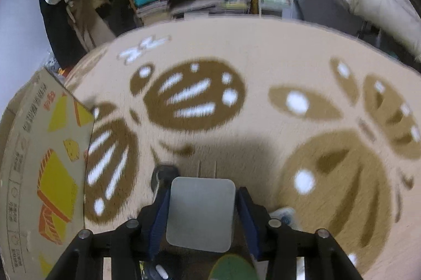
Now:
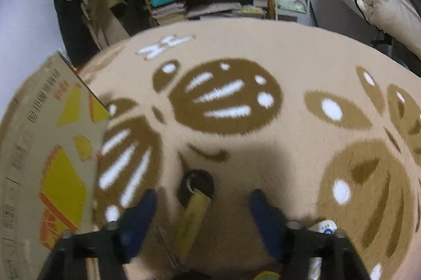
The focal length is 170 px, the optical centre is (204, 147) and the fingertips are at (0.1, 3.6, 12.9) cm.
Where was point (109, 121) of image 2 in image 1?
[93, 124]
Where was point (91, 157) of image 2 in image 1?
[79, 157]
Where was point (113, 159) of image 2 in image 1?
[97, 158]
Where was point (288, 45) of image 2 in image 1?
[259, 41]
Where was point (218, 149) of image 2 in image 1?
[184, 144]
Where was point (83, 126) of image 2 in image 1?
[71, 130]
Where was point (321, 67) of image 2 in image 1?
[291, 61]
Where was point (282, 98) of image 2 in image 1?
[246, 94]
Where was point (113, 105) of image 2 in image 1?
[97, 108]
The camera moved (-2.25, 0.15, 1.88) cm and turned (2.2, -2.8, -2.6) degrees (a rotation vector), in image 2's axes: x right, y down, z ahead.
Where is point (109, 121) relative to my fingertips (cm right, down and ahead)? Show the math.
Same point in image 1: (93, 124)
Lens distortion: too large to triangulate
Depth by eye ≈ 18.3 cm
Right of the camera ≈ -11.6 cm
Down from the camera ≈ -3.2 cm
From the fingertips = (right, down, depth) - fingertips = (-11.6, -3.2, 18.3) - (0.1, 3.6, 12.9) = (-11.7, -6.8, 5.4) cm
Would closing now pinch that exact spot? no
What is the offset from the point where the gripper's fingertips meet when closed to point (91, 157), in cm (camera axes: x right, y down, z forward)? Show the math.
Same point in image 1: (79, 157)
Lens distortion: too large to triangulate
Depth by eye ≈ 14.9 cm
Right of the camera ≈ -11.7 cm
Down from the camera ≈ 1.0 cm
From the fingertips = (right, down, depth) - fingertips = (-11.7, 1.0, 14.9) - (0.1, 3.6, 12.9) = (-11.8, -2.6, 2.0) cm
Would closing now pinch that exact spot? no
